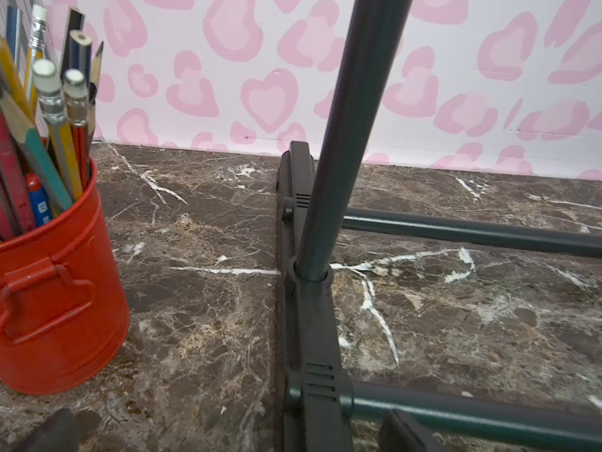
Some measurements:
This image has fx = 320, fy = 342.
is the point at 361,17 nearer to camera compared to the point at 429,1
Write 1 for yes and 0 for no. 1
Give me the range from the camera to the point at 353,296. In inches, please. Reply in plain English. I'd estimate 10.9 inches.
What depth would a depth sensor at the camera report for the point at 145,29 in inches? Reply in plain English. Somewhere near 14.2 inches.
What's the depth to the point at 311,237 in inches? Reply in plain English. Depth: 8.1 inches.
The point at 40,237 and the point at 59,376: which one is nearer to the camera? Reply in plain English. Should be the point at 40,237.
